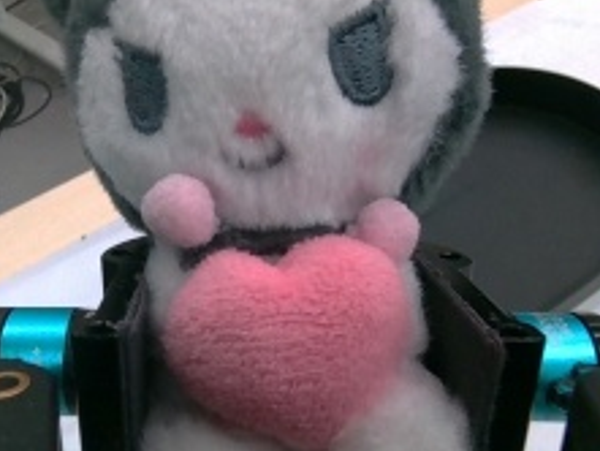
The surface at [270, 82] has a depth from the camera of 0.057 m.
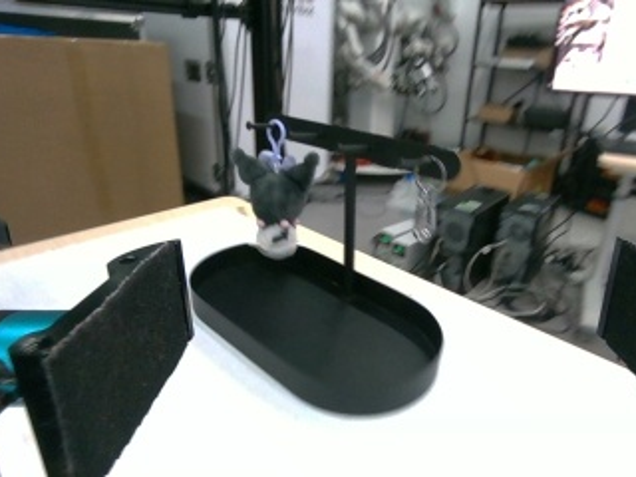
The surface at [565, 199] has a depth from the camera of 2.661 m.
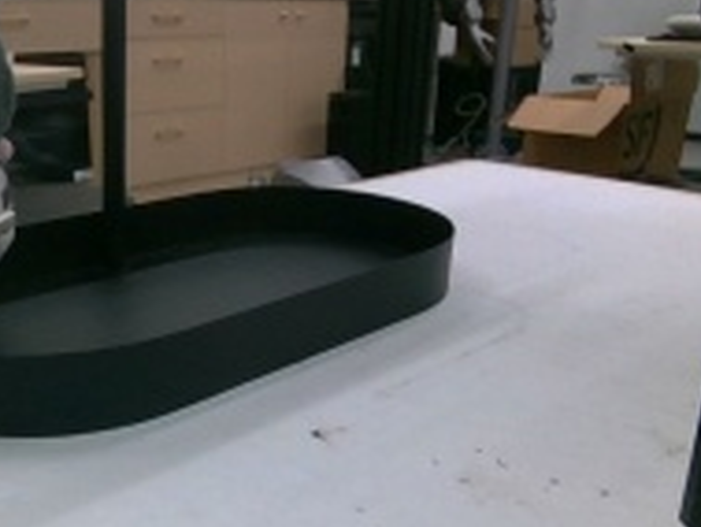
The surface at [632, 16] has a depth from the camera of 4.055 m.
